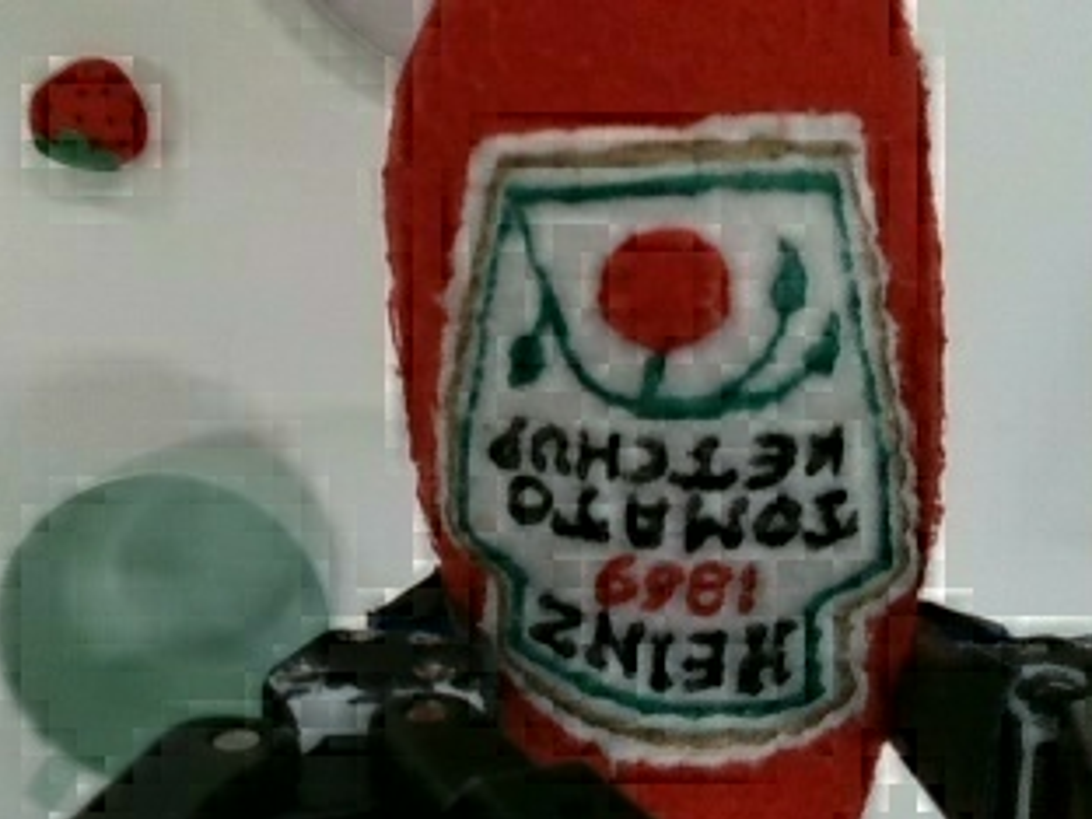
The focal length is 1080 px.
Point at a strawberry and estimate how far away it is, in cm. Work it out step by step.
Pixel: (89, 117)
Edge pixels: (29, 115), (145, 115)
Size in pixels = 145 - 29 = 116 px
Actual size ≈ 4.6 cm
Distance from the camera = focal length * actual size / size in pixels = 1080 * 4.6 / 116 = 42.8 cm
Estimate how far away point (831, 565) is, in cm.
13.6
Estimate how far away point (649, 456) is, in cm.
13.3
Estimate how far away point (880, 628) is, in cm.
13.9
